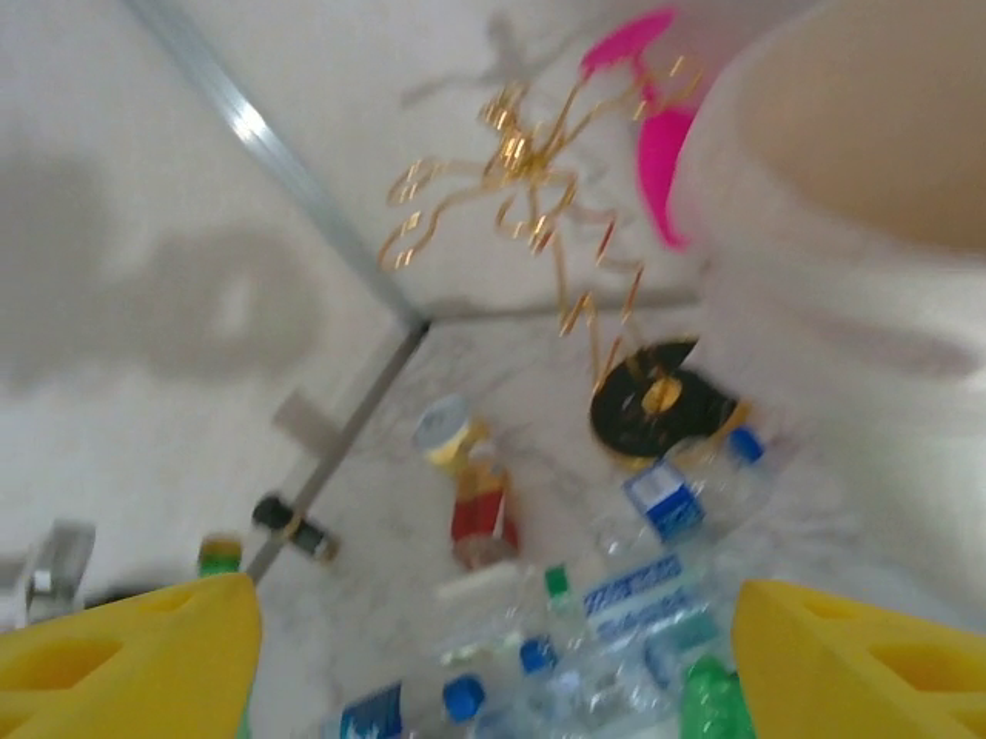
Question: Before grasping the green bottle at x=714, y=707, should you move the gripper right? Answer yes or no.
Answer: Yes

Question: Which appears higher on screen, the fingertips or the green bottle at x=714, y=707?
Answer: The fingertips

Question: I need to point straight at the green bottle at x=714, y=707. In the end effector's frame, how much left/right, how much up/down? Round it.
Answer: Right 0.13 m, down 0.26 m

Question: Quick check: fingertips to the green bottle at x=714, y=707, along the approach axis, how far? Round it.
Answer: 0.17 m

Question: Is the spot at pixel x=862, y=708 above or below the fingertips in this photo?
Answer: Below

